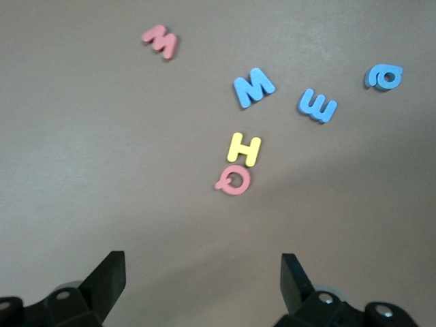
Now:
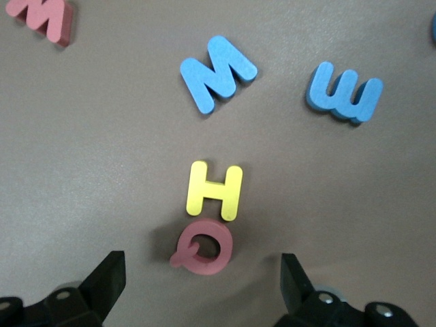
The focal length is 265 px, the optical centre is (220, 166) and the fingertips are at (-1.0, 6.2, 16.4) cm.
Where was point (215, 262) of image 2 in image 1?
[239, 188]
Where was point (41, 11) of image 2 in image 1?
[162, 41]
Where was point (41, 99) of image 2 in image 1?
[150, 88]
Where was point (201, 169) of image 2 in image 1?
[238, 137]
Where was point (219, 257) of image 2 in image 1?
[242, 185]
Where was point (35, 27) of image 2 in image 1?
[156, 49]
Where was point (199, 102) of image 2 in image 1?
[242, 101]
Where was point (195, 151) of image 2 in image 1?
[235, 127]
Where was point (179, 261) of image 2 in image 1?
[219, 186]
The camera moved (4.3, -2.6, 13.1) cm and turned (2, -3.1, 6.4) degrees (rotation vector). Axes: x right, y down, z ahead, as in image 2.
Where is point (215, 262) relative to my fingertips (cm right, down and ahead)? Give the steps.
Match in image 1: (239, 188)
Lens distortion: small
Corrected for the turn = (239, 188) rotated by (-2, 3.1, -6.4) degrees = (256, 194)
Parallax in y = 194 - 262 = -68 px
Pixels from centre = 194 - 166 = 28 px
Depth = (focal length * move down - pixels from centre * move ahead) / parallax = (265 * (-2.6) - 28 * 13.1) / (-68) = (-689 - 366.8) / (-68) = -1055.8 / (-68) = 15.5 cm
Right of the camera = (x - centre x) * depth / focal length = (215 - 220) * 15.5 / 265 = -0.3 cm
Down from the camera = (y - centre y) * depth / focal length = (262 - 166) * 15.5 / 265 = 5.6 cm
Offset = (right, down, depth) - fingertips = (-0.3, 5.6, 15.5) - (-1.0, 6.2, 16.4) = (0.7, -0.6, -0.9) cm
Between the fingers? yes
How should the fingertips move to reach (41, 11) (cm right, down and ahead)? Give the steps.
Match in image 1: (162, 41)
Lens distortion: small
Corrected for the turn = (162, 41) rotated by (-2, 3.1, -6.4) degrees = (165, 60)
Parallax in x = 165 - 41 = 124 px
Pixels from centre = 165 - 220 = -55 px
Depth = (focal length * move right - pixels from centre * move ahead) / parallax = (265 * 4.3 - (-55) * 13.1) / 124 = (1139.5 - (-720.5)) / 124 = 1860 / 124 = 15.0 cm
Right of the camera = (x - centre x) * depth / focal length = (41 - 220) * 15.0 / 265 = -10.1 cm
Down from the camera = (y - centre y) * depth / focal length = (11 - 166) * 15.0 / 265 = -8.8 cm
Offset = (right, down, depth) - fingertips = (-10.1, -8.8, 15.0) - (-1.0, 6.2, 16.4) = (-9.1, -15.0, -1.4) cm
Between the fingers? no
